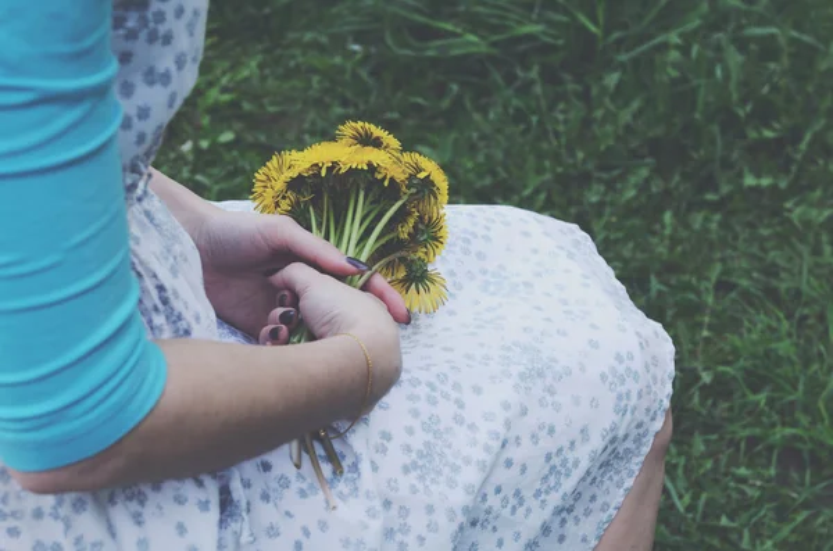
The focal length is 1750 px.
the gold bracelet located at (x=367, y=390) to the surface at (x=161, y=386) dist (inches): 6
the gold bracelet vs the bouquet of dandelions nearer camera: gold bracelet
the surface at (x=95, y=200) distance to camera (inches): 32
measured depth of the surface at (x=607, y=394) (inches): 43
